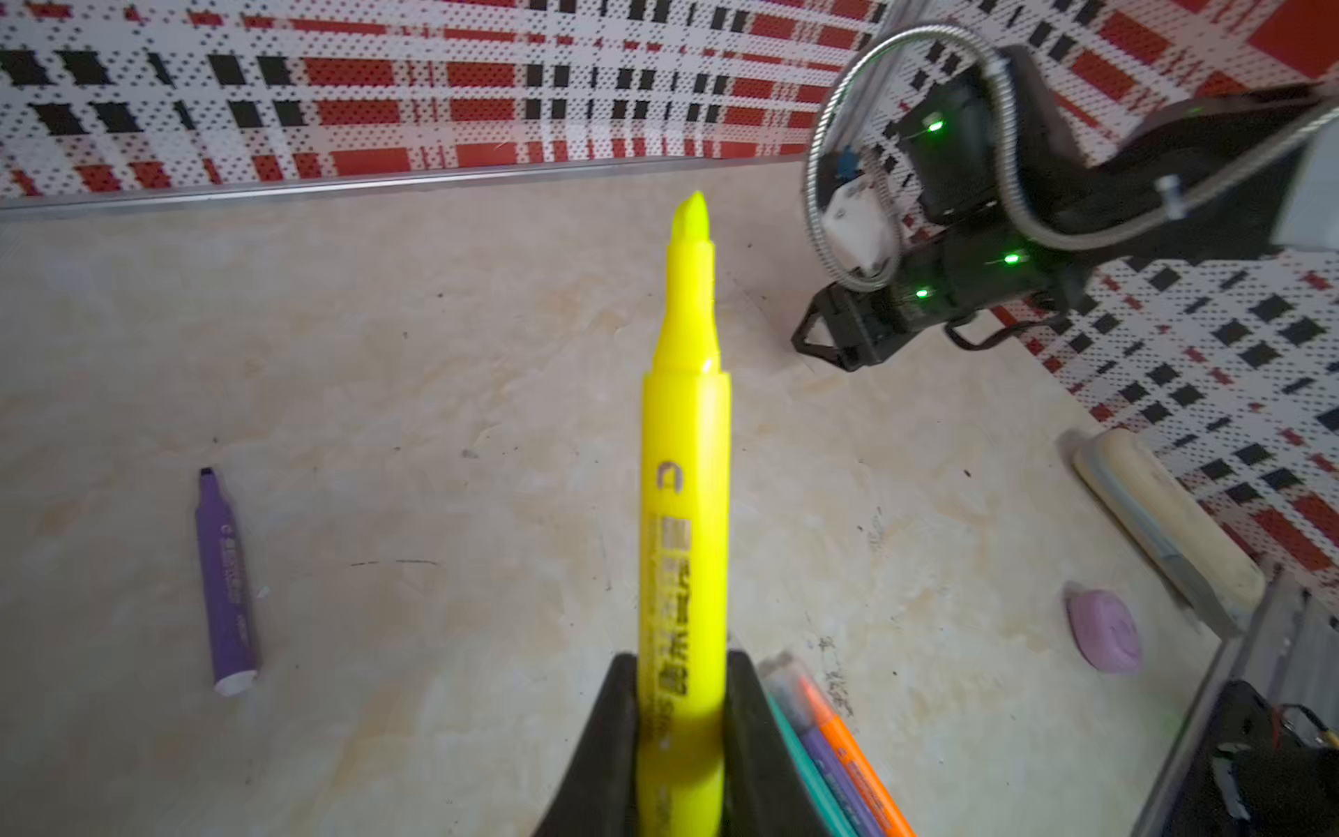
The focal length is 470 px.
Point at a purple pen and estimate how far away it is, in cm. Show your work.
Pixel: (226, 579)
Opposite edges: (213, 468), (239, 691)
Size in the image = √((239 − 213)² + (691 − 468)²) = 225 px
Actual size ≈ 11.9 cm
Depth = focal length × actual size ÷ size in the image = 470 × 11.9 ÷ 225 = 24.9 cm
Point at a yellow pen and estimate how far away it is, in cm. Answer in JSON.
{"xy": [685, 507], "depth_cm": 7.1}
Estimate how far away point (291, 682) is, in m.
0.239
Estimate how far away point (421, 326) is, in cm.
37.2
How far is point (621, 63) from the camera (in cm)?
53.4
